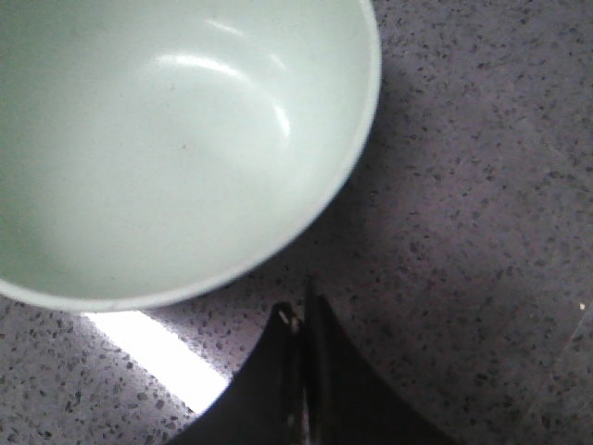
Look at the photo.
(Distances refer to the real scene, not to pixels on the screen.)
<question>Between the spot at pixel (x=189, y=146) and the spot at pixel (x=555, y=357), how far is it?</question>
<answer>~14.6 centimeters</answer>
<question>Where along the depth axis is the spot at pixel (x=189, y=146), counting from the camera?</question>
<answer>~17.4 centimeters</answer>
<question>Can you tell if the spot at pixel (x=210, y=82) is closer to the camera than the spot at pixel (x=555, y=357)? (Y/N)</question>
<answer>N</answer>
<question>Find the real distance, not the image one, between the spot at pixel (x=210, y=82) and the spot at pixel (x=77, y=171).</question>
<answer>~6.0 centimeters</answer>
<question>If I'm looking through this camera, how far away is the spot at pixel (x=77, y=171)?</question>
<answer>~16.7 centimeters</answer>
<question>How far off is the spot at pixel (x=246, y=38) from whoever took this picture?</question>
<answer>~17.1 centimeters</answer>
